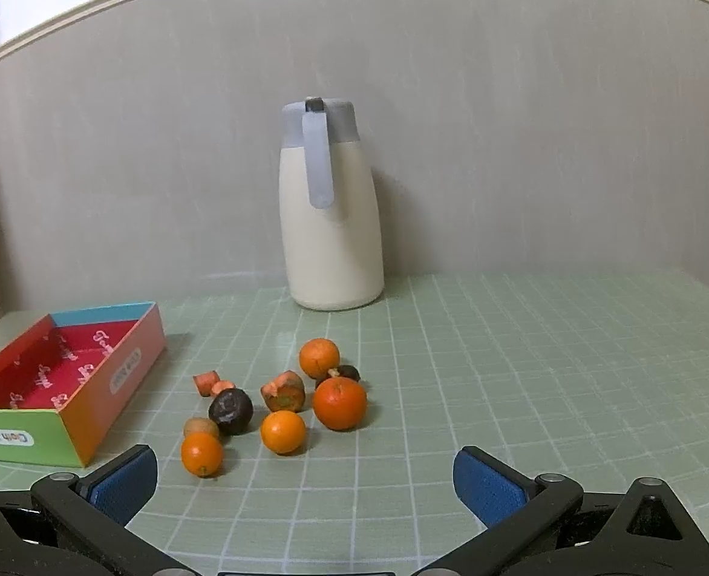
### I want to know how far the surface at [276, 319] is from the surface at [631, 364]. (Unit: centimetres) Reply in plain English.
Just about 42.1 cm.

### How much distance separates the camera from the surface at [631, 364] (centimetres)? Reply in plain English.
Its depth is about 39.5 cm.

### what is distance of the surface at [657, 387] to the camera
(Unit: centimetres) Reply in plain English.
35.2 cm.

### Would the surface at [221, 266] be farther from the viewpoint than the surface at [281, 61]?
Yes

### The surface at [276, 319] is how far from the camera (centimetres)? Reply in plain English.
Close to 56.8 cm.

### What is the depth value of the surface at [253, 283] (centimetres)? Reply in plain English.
About 72.7 cm.

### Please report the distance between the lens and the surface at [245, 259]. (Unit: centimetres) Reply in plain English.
It's 71.8 cm away.

